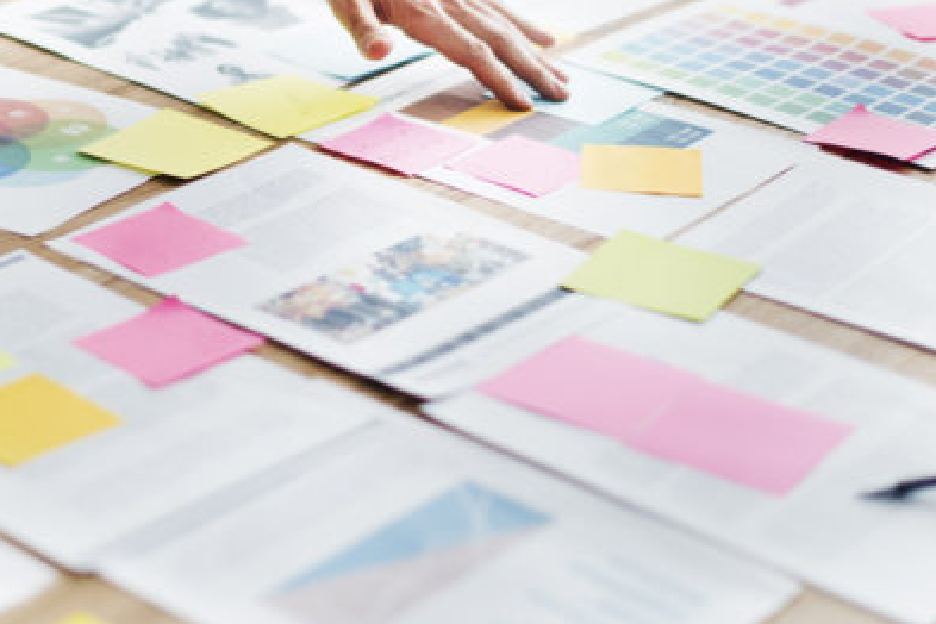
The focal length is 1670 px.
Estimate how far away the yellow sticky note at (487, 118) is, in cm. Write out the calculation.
Edge pixels: (444, 124), (529, 110)
Physical size: about 6.8 cm
Size in pixels = sqrt((529 - 444)^2 + (124 - 110)^2) = 86 px
Distance = focal length * physical size / size in pixels = 1670 * 6.8 / 86 = 132.0 cm
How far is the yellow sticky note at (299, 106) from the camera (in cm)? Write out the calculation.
Edge pixels: (200, 105), (376, 100)
Physical size: about 14.0 cm
Size in pixels = sqrt((376 - 200)^2 + (105 - 100)^2) = 176 px
Distance = focal length * physical size / size in pixels = 1670 * 14.0 / 176 = 132.8 cm
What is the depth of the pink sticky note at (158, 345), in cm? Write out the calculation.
Edge pixels: (77, 342), (262, 343)
Physical size: about 11.0 cm
Size in pixels = sqrt((262 - 77)^2 + (343 - 342)^2) = 185 px
Distance = focal length * physical size / size in pixels = 1670 * 11.0 / 185 = 99.3 cm
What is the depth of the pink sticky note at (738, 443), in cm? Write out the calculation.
Edge pixels: (628, 445), (848, 431)
Physical size: about 12.0 cm
Size in pixels = sqrt((848 - 628)^2 + (445 - 431)^2) = 220 px
Distance = focal length * physical size / size in pixels = 1670 * 12.0 / 220 = 91.1 cm
